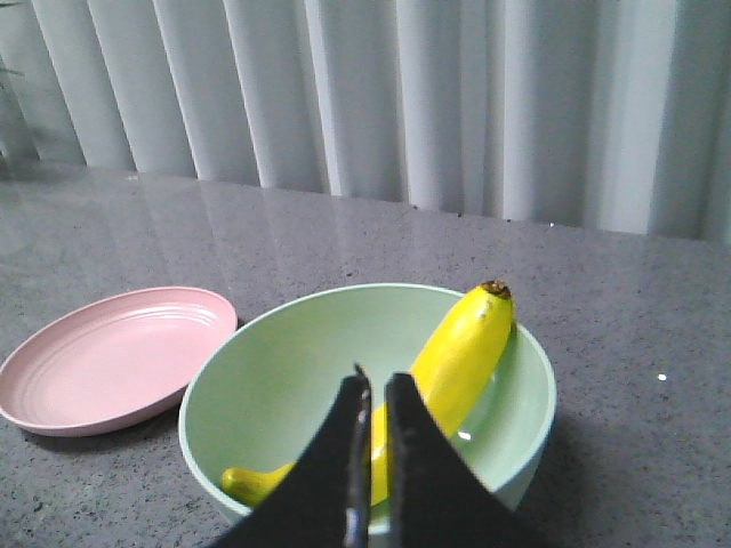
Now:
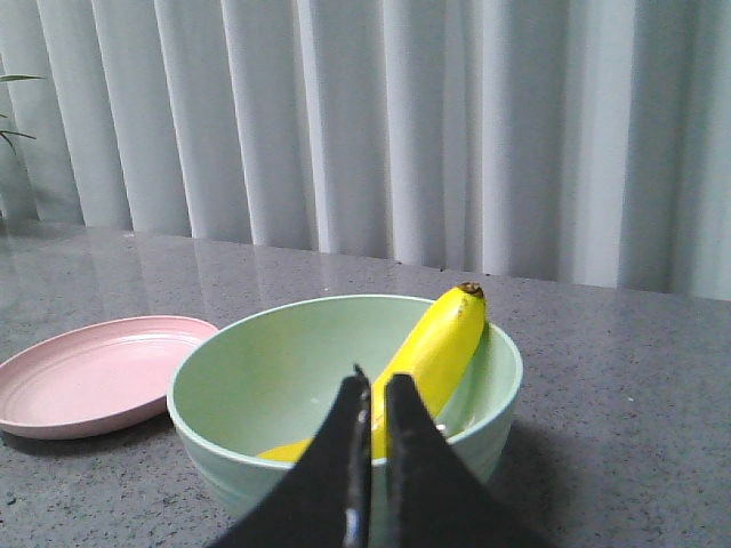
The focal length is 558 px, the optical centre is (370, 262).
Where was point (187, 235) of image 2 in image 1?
[193, 176]
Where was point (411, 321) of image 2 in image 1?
[435, 313]
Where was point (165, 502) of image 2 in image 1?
[188, 507]
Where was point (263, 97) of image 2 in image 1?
[259, 26]
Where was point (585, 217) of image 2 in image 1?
[615, 157]
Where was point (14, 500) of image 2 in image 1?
[40, 506]
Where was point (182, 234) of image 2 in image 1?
[187, 175]
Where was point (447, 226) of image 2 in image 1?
[464, 166]
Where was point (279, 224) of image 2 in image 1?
[286, 164]
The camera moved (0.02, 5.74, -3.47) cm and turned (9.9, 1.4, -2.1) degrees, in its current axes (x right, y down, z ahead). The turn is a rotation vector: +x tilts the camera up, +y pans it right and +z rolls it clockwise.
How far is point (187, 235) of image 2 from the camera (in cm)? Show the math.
Same point in image 1: (193, 176)
Lens distortion: small
With the camera's turn undone = (193, 176) rotated by (-9.9, -1.4, 2.1) degrees = (182, 266)
Disparity in y = 266 - 235 = 31 px
Pixels from centre = 266 - 262 = 4 px
Depth = (focal length · move down - pixels from centre · move ahead) / disparity = (558 · 5.74 - 4 · (-3.47)) / 31 = (3202.92 - (-13.88)) / 31 = 3216.8 / 31 = 103.8 cm
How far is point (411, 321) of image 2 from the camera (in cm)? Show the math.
Same point in image 1: (435, 313)
Lens distortion: small
With the camera's turn undone = (435, 313) rotated by (-9.9, -1.4, 2.1) degrees = (419, 415)
Disparity in y = 415 - 321 = 94 px
Pixels from centre = 415 - 262 = 153 px
Depth = (focal length · move down - pixels from centre · move ahead) / disparity = (558 · 5.74 - 153 · (-3.47)) / 94 = (3202.92 - (-530.91)) / 94 = 3733.83 / 94 = 39.7 cm
